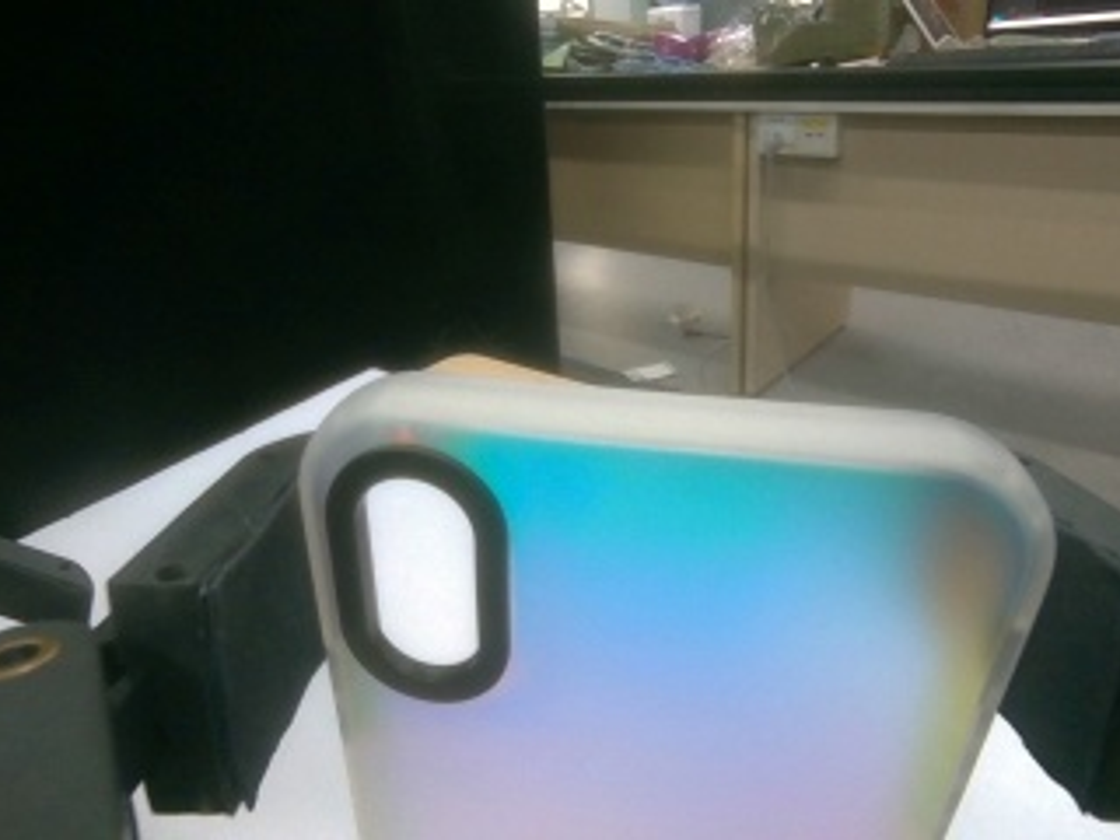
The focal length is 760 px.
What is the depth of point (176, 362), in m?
1.103
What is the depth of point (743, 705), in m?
0.076
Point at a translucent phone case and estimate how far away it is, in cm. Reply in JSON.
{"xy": [677, 631], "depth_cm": 7.3}
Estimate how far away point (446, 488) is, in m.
0.069
